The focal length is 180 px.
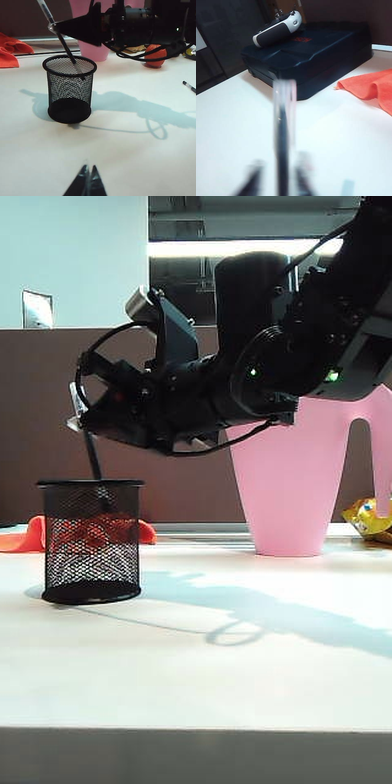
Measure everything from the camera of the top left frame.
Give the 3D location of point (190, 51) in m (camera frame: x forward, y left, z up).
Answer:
(0.726, -0.367, 0.186)

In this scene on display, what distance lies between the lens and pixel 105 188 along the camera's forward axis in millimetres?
239

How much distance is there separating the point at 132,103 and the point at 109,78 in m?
0.125

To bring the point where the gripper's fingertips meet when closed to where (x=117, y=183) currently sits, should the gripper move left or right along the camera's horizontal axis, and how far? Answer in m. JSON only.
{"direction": "right", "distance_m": 0.031}

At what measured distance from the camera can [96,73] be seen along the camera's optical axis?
1.747 ft

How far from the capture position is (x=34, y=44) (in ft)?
2.224

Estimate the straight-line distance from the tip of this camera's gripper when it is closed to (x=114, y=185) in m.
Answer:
0.169

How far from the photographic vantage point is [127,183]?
9.77 inches

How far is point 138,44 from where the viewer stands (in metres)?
0.300

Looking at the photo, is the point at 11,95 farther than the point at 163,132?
Yes

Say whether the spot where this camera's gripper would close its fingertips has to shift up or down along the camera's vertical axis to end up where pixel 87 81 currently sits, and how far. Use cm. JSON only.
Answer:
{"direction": "up", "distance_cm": 6.5}

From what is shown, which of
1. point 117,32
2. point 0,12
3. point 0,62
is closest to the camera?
point 117,32

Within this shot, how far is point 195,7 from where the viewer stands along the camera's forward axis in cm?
26.3

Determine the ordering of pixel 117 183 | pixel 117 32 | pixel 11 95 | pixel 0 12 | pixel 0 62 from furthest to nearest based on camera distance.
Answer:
pixel 0 12 > pixel 0 62 > pixel 11 95 > pixel 117 32 > pixel 117 183

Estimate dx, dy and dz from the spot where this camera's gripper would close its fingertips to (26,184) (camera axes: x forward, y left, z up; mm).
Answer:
(140, 84, -69)

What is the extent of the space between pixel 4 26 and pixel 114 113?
1.649 feet

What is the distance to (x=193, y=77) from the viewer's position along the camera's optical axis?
0.578 meters

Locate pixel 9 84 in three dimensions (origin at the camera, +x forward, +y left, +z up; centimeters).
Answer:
(43.4, 20.0, 3.1)

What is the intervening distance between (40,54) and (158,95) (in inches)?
15.32

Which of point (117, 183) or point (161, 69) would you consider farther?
point (161, 69)

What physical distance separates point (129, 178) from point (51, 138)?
135mm

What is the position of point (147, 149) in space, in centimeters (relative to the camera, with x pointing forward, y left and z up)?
(30.1, -8.1, -8.5)

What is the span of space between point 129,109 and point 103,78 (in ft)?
0.496

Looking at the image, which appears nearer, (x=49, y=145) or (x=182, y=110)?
(x=49, y=145)

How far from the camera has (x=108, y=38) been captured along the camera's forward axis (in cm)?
29.8

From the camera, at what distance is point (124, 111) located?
1.269 ft

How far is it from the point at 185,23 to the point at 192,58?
1.698ft
